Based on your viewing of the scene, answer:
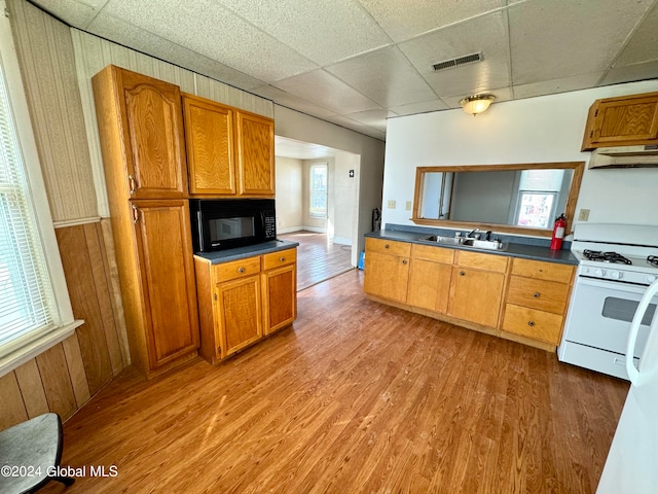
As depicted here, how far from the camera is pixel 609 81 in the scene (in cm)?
228

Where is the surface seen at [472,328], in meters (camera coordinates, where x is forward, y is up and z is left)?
(2.86, -0.86, -1.51)

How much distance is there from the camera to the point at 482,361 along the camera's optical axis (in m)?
2.32

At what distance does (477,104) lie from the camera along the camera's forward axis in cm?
268

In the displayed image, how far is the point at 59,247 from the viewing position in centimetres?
161

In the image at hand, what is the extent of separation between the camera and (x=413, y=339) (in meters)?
2.65

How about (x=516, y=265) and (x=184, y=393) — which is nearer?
(x=184, y=393)

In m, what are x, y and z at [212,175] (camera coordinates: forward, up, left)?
(2.15, 0.57, 0.92)

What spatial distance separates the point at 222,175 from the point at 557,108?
10.3ft

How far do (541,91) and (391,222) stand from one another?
2002 millimetres

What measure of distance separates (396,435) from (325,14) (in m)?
2.46

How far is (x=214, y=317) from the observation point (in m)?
2.09

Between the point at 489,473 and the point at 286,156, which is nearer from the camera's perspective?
the point at 489,473

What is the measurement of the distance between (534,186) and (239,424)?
3362 millimetres

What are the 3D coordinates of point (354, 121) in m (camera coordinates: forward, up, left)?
(3.87, 1.78, -0.36)

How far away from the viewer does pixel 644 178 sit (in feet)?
7.57

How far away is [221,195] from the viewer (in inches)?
88.1

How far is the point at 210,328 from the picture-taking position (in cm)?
214

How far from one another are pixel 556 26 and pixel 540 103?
134cm

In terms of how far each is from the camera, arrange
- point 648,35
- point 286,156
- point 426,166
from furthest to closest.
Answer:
point 286,156 > point 426,166 > point 648,35

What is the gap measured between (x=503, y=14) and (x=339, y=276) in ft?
11.8

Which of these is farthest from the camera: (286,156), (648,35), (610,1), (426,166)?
(286,156)

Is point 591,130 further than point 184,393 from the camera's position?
Yes
